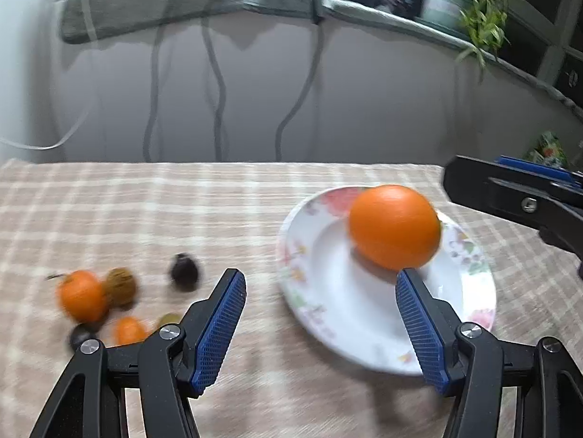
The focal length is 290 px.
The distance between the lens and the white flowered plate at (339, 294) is 20.8 cm.
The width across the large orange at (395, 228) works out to 7.3 cm.
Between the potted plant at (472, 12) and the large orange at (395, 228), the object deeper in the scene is the potted plant.
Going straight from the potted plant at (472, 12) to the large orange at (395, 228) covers 44.3 cm.
